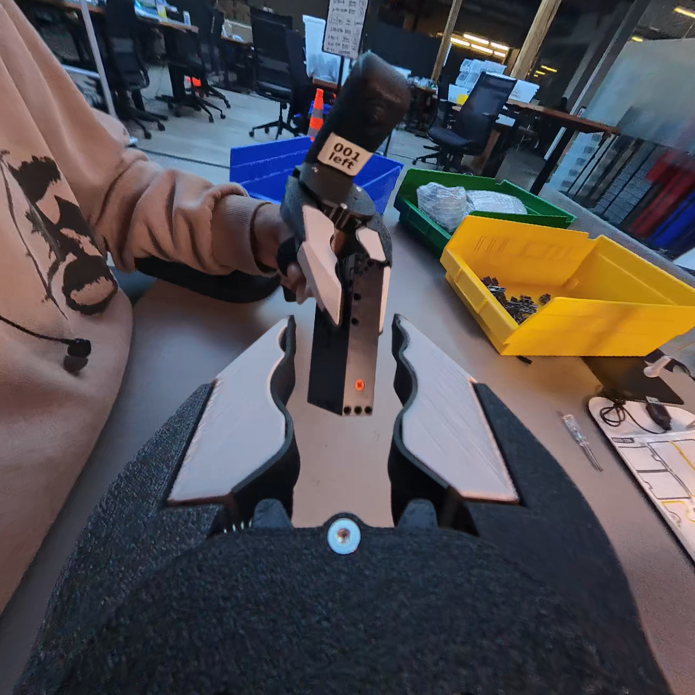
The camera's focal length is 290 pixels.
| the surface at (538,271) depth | 21.1 inches. |
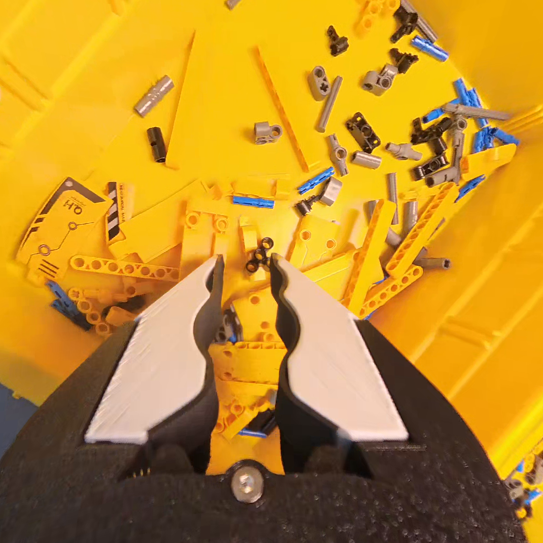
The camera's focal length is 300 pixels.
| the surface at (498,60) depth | 7.1 inches. |
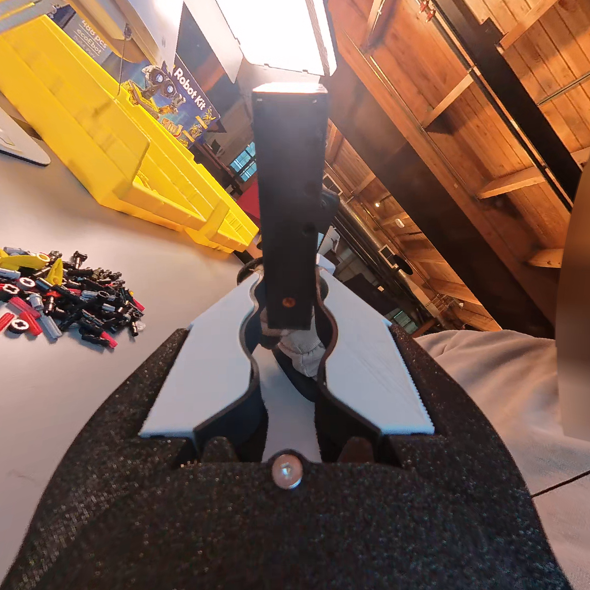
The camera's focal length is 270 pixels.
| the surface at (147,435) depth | 2.4 inches. |
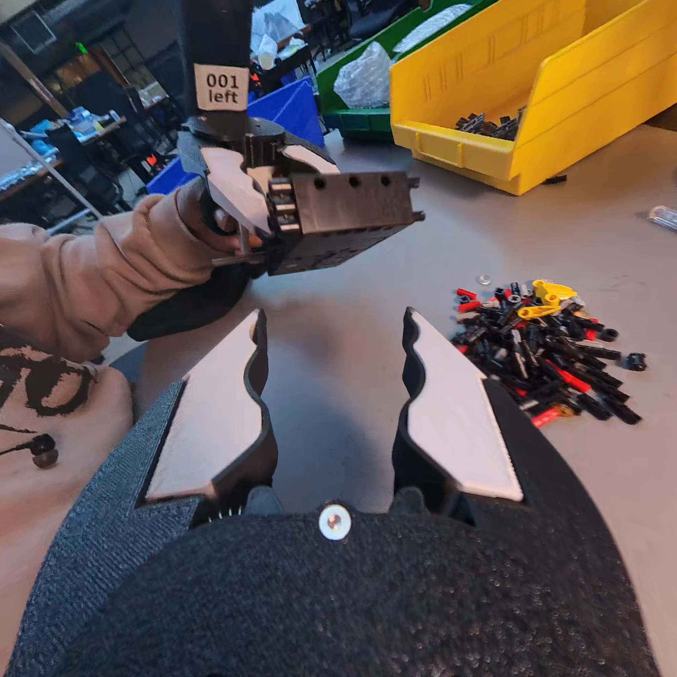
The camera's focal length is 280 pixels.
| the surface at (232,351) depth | 4.0 inches. |
